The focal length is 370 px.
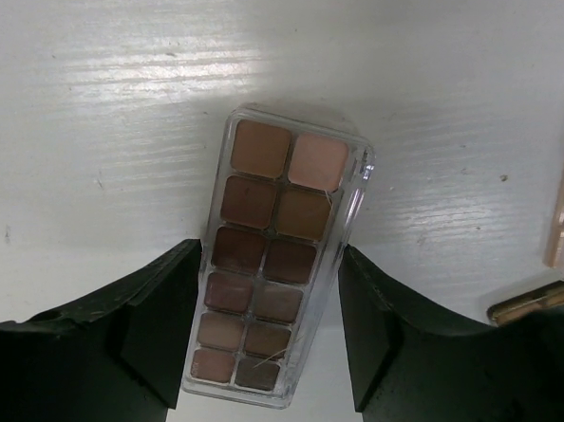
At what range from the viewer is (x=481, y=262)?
0.521 feet

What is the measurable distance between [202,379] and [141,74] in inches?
5.12

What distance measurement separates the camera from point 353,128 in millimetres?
136

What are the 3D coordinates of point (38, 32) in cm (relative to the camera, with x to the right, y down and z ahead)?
(-8.2, -6.0, 12.5)

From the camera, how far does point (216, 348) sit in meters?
0.161

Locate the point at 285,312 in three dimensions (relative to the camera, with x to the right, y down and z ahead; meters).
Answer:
(0.001, 0.042, 0.155)

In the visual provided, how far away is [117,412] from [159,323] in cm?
2.3

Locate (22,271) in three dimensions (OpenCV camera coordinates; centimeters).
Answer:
(-11.5, 2.7, 16.4)

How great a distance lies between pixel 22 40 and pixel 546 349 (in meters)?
0.162

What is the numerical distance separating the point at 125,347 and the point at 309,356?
122 mm

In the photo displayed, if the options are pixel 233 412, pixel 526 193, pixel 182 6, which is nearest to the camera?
pixel 182 6

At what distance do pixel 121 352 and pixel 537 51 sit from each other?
0.505 feet

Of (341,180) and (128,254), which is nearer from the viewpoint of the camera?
(341,180)

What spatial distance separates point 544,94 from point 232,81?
111 mm

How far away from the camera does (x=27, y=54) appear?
128 mm

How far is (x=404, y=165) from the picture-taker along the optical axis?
14.2 centimetres

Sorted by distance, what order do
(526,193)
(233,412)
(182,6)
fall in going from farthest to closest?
(233,412) → (526,193) → (182,6)

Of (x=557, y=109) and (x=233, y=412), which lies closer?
(x=557, y=109)

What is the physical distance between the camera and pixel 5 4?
0.122 m

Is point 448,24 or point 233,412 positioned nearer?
point 448,24

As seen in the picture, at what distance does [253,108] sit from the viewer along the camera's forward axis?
0.133 meters

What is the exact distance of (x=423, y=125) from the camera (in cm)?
13.6

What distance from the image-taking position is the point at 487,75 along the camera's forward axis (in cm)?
12.9
